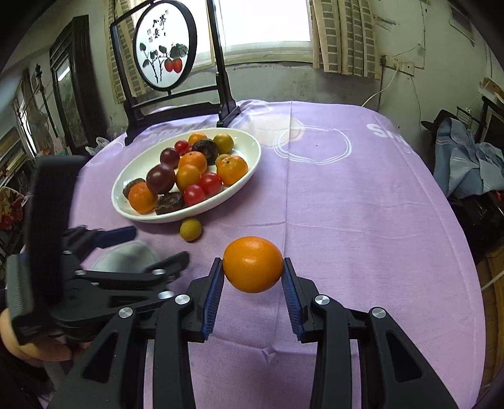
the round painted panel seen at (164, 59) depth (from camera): 35.8 centimeters
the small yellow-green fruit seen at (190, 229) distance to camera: 20.8 centimeters
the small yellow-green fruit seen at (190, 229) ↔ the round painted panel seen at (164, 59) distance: 49.1 centimeters
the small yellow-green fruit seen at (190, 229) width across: 2.8 centimeters
